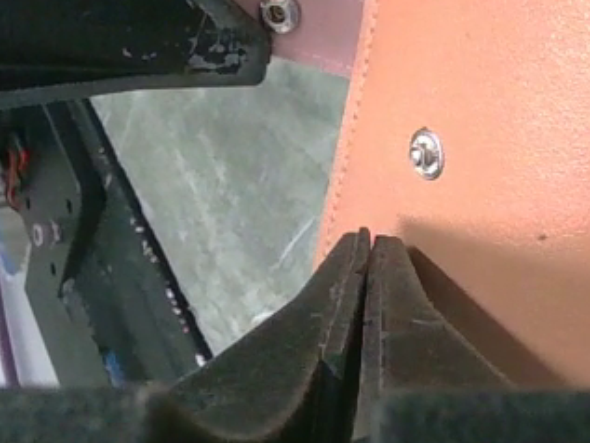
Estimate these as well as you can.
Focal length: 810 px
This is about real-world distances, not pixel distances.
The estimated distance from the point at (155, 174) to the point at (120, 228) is 3.9 cm.
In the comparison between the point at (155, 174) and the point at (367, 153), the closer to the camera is the point at (367, 153).
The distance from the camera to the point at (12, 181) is 40.3 cm.
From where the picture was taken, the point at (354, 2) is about 17.2 cm away.
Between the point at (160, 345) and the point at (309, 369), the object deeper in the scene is the point at (160, 345).
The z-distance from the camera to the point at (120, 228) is 32.9 cm.
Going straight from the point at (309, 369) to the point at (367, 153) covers 7.3 cm.
